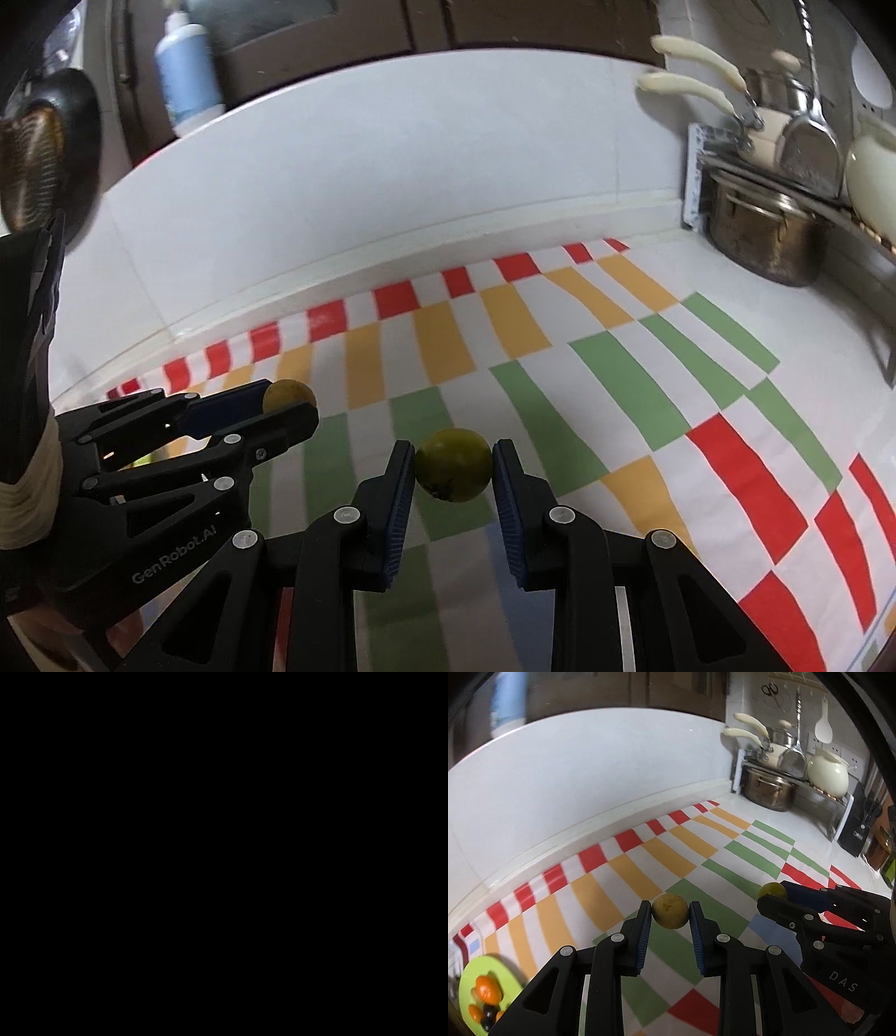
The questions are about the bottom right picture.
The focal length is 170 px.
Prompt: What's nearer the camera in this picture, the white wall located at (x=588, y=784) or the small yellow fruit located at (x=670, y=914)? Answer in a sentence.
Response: In the depth comparison of the white wall located at (x=588, y=784) and the small yellow fruit located at (x=670, y=914), the closer one is the small yellow fruit.

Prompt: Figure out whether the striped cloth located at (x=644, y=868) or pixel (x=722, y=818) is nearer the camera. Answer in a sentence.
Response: Comparing pixel (x=722, y=818) and the striped cloth located at (x=644, y=868), the smaller distance from the camera belongs to the striped cloth located at (x=644, y=868).

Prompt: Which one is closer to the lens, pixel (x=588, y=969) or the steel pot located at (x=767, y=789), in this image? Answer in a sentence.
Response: Measured from the camera, the closer of pixel (x=588, y=969) and the steel pot located at (x=767, y=789) is pixel (x=588, y=969).

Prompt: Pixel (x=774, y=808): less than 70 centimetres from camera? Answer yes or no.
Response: yes

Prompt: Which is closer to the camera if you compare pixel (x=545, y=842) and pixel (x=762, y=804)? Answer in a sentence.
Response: Of pixel (x=762, y=804) and pixel (x=545, y=842), the one nearer the lens is pixel (x=545, y=842).

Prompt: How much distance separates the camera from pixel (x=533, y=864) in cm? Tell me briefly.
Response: Pixel (x=533, y=864) sits 21 centimetres from the camera.

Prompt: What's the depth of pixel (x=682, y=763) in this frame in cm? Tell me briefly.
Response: Measured from the camera, pixel (x=682, y=763) is 35 centimetres away.

